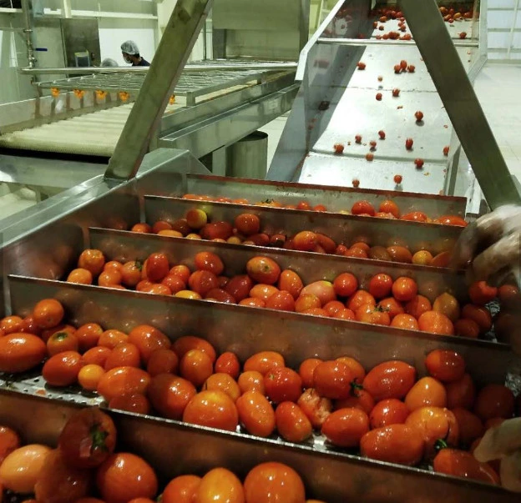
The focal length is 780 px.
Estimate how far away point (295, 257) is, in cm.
105.5
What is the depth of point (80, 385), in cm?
88.1
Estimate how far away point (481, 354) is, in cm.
85.2
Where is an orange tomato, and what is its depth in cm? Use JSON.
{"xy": [212, 410], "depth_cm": 78.4}
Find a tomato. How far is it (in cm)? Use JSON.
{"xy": [463, 466], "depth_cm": 72.0}
